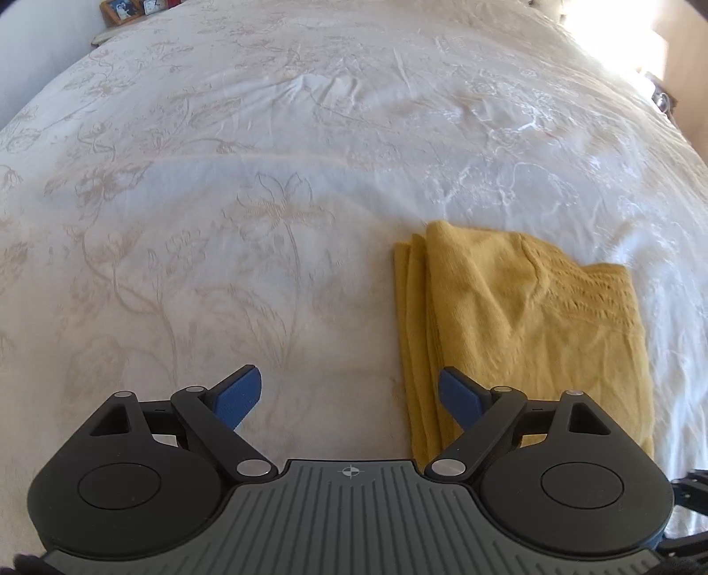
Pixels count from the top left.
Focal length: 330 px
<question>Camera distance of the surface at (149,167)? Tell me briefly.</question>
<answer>Depth: 24.1 cm.</answer>
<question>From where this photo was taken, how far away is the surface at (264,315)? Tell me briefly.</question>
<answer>Estimated at 19.1 cm.</answer>
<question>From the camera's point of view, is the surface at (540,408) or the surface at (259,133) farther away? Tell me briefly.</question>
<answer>That would be the surface at (259,133).</answer>
